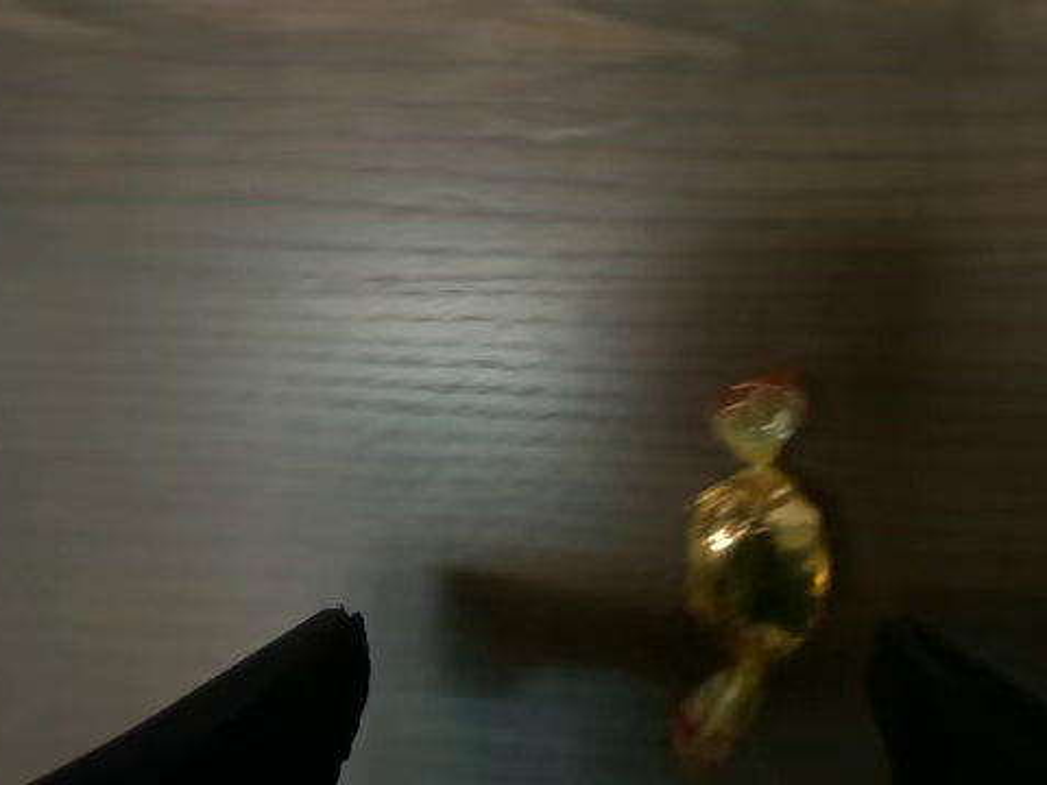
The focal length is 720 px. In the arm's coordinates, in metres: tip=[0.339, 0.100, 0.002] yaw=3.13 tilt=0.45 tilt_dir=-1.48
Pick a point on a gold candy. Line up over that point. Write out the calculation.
Gold candy: at (755, 554)
Where the gripper would land: (633, 585)
Error right in the image ≈ 0.018 m
Error up in the image ≈ 0.007 m
Image right, in the arm's axes = (cos(yaw), sin(yaw)) = (cos(3.13), sin(3.13)) = (-1.000, 0.012)
Image up, in the arm's axes = (-sin(yaw), cos(yaw)) = (-0.012, -1.000)
Move = error right × image right + error up × image up = 0.018 × (-1.000, 0.012) + 0.007 × (-0.012, -1.000) = (-0.018, -0.007) m
Goal = tip + move = (0.339, 0.100) + (-0.018, -0.007) = (0.321, 0.093) m
Length of the move = √((-0.018)² + (-0.007)²) = 0.019 m
Already lined up (within 0.02 m)? 0.019 < 0.02, so yes
